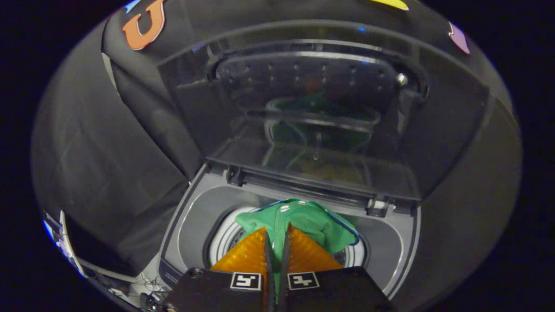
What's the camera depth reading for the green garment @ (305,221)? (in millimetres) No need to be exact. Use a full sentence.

The estimated depth of the green garment @ (305,221) from the camera is 125 millimeters.

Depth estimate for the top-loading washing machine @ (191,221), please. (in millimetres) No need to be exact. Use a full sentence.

Along the camera's viewing axis, the top-loading washing machine @ (191,221) is 219 millimeters out.

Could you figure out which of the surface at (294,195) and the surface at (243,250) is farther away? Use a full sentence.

Between the surface at (294,195) and the surface at (243,250), the object deeper in the scene is the surface at (294,195).

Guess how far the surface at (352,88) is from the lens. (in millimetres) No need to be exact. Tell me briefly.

The surface at (352,88) is at a depth of 119 millimeters.

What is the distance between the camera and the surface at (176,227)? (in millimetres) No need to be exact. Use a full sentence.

From the lens, the surface at (176,227) is about 202 millimeters away.

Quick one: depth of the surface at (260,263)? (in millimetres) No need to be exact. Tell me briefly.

The camera depth at the surface at (260,263) is 79 millimeters.

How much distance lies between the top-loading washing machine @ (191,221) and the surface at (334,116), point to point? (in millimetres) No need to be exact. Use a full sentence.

The segment joining the top-loading washing machine @ (191,221) and the surface at (334,116) has a length of 260 millimeters.

